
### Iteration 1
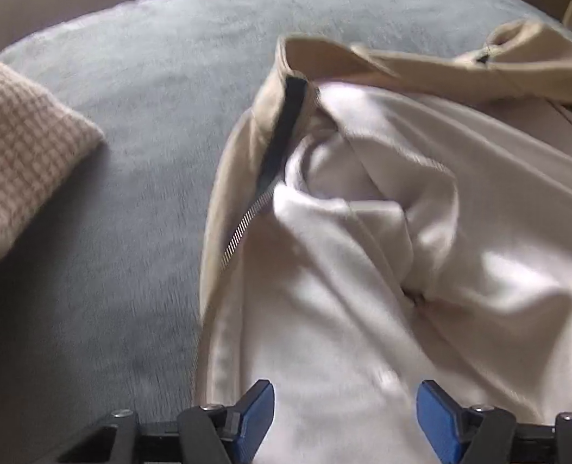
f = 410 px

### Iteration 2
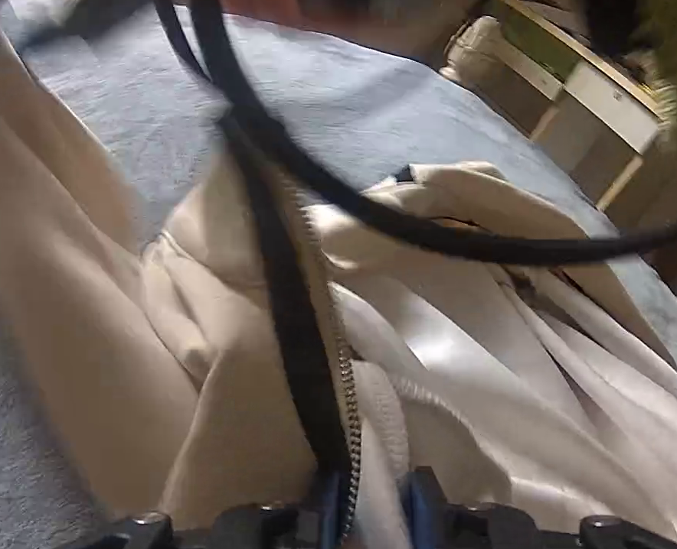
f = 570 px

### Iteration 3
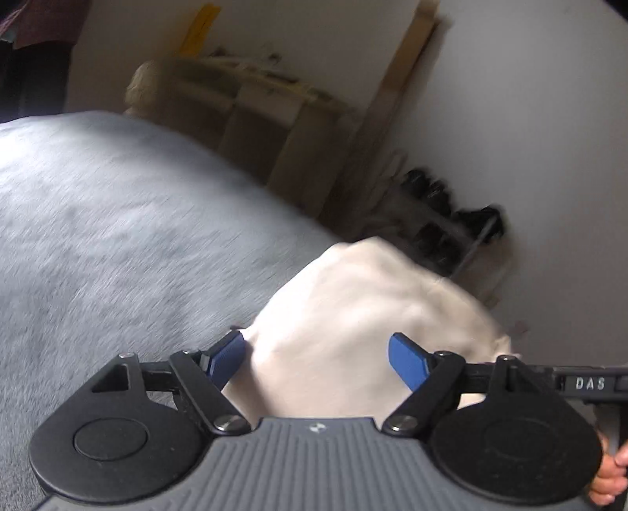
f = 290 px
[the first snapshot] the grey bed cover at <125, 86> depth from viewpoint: 43.9 cm

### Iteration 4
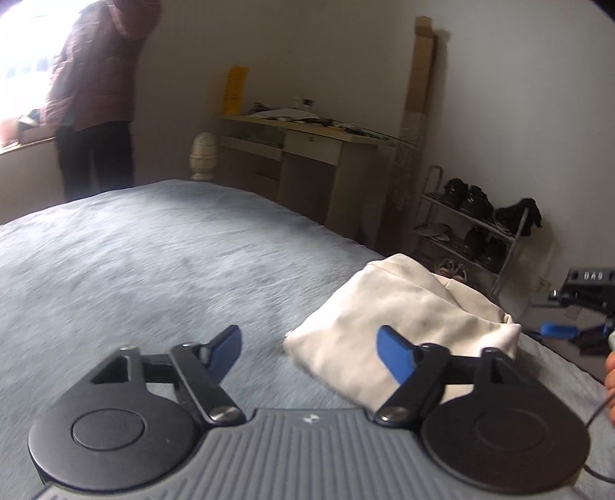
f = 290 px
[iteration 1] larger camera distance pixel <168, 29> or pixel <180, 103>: Pixel <168, 29>
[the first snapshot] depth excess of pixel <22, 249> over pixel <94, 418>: 8.2 cm
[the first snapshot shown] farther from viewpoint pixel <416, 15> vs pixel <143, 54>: Pixel <416, 15>
